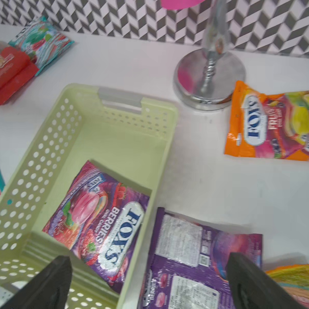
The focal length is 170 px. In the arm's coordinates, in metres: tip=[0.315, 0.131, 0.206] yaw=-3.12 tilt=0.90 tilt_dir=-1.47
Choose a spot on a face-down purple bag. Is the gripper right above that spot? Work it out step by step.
Face-down purple bag: at (185, 257)
Spot straight below the gripper: (154, 252)
Gap right in the image ≈ 0.045 m
Gap up in the image ≈ -0.005 m
Image right, in the arm's axes = (cos(yaw), sin(yaw)) = (cos(-3.12), sin(-3.12)) = (-1.000, -0.022)
Image up, in the arm's axes = (-sin(yaw), cos(yaw)) = (0.022, -1.000)
Move = gap right × image right + gap up × image up = 0.045 × (-1.000, -0.022) + (-0.005) × (0.022, -1.000) = (-0.045, 0.004) m
New position = tip + move = (0.315, 0.131) + (-0.045, 0.004) = (0.270, 0.135) m
Distance to move = √((-0.045)² + 0.004²) = 0.045 m
Lined up (within 0.02 m)? 0.045 ≥ 0.02, so no
